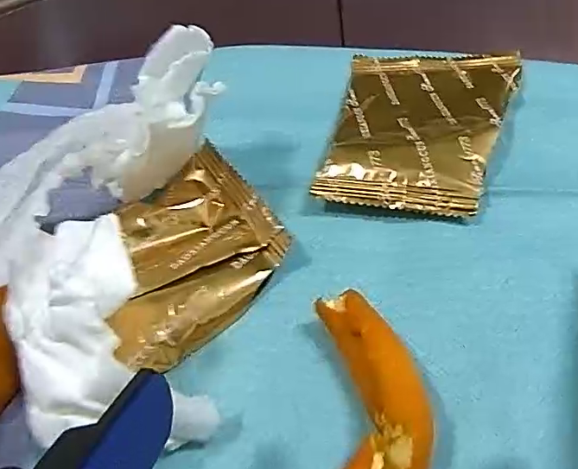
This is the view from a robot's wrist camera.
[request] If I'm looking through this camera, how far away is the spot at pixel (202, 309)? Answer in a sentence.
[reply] The z-distance from the camera to the spot at pixel (202, 309) is 17.3 centimetres.
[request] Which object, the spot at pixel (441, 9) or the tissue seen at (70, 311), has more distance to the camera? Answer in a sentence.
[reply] Between the spot at pixel (441, 9) and the tissue seen at (70, 311), the one lying at greater depth is the spot at pixel (441, 9).
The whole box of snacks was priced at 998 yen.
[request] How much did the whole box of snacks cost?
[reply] 998 yen
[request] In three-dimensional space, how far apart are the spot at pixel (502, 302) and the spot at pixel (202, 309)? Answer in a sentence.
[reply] Going straight from the spot at pixel (502, 302) to the spot at pixel (202, 309) covers 9.8 centimetres.
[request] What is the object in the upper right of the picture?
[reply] It is a shiny gold packet with pale printed writing.
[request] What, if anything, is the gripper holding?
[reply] The gripper does not appear to be holding anything.
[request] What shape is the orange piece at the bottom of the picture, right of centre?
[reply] Long and curved
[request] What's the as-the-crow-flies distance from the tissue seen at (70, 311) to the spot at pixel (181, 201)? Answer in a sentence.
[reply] A string stretched from the tissue seen at (70, 311) to the spot at pixel (181, 201) would measure 7.6 centimetres.
